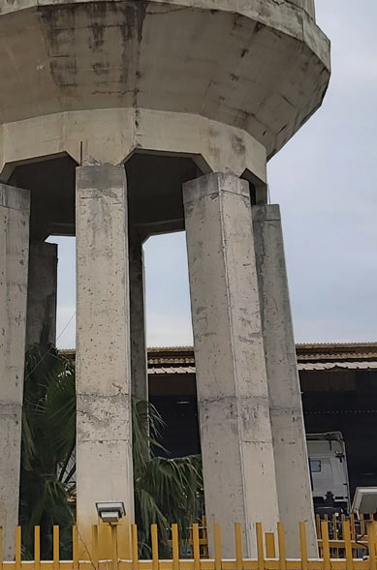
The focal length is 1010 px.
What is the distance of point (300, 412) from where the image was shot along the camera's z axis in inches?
518

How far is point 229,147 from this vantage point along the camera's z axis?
12.5 metres

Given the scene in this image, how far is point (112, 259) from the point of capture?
37.8ft

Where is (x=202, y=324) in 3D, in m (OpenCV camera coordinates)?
(0.15, 0.46, 12.04)

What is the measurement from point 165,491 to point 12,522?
2364 mm

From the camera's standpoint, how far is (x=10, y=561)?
1118 centimetres

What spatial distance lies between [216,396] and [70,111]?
3747 millimetres

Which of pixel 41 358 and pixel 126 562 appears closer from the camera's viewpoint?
pixel 126 562

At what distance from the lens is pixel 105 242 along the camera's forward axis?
1154cm

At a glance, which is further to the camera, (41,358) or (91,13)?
(41,358)

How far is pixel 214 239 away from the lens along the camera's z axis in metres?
12.1

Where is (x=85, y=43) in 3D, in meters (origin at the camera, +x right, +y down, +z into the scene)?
(-1.16, -2.76, 11.27)

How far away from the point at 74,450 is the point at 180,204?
13.4 ft

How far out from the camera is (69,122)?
11.9 m

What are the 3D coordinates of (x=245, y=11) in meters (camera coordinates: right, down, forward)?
(0.67, -3.16, 11.47)

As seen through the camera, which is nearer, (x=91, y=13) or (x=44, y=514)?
(x=91, y=13)

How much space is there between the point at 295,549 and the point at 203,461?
160 cm

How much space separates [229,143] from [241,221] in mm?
1011

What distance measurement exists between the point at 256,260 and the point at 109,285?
8.69 ft

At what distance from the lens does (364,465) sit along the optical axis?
85.3 ft

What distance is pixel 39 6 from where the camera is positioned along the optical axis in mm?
10983
